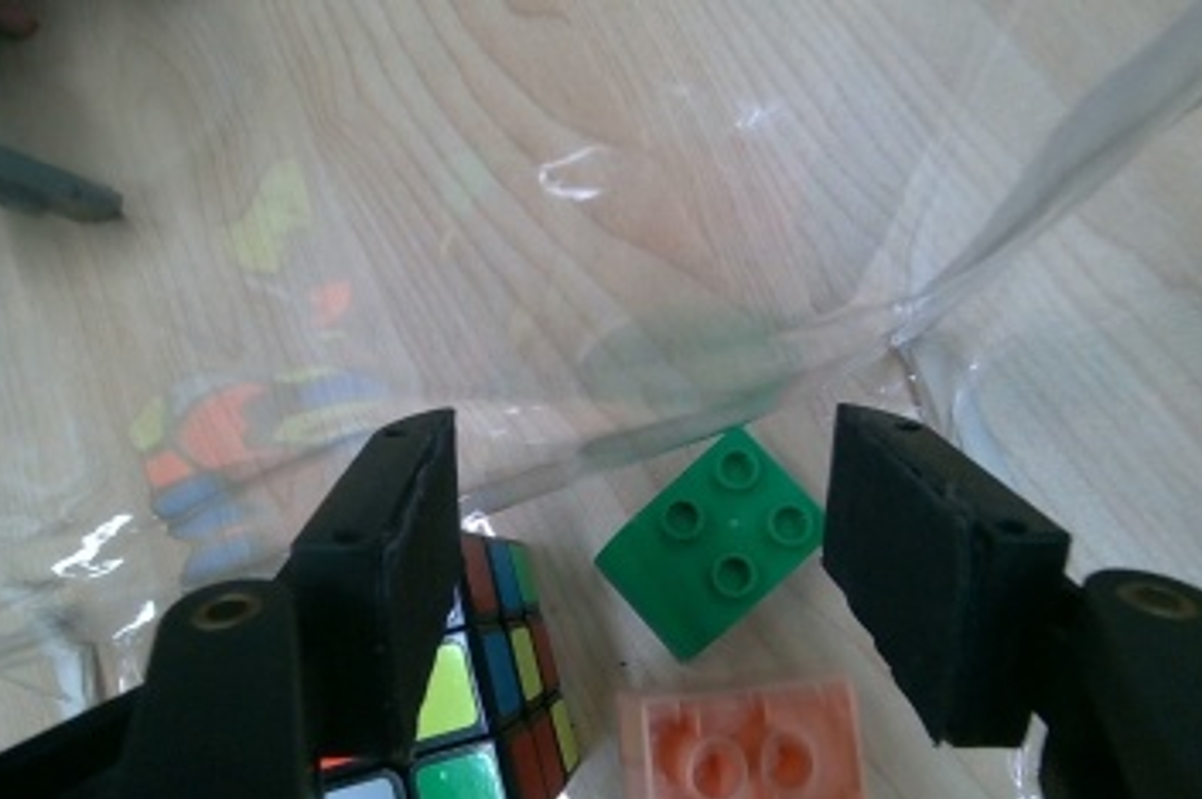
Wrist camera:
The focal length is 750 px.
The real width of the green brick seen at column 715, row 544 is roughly 0.031 metres.
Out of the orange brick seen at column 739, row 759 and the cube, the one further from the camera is the orange brick.
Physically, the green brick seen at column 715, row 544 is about 0.045 metres in length.
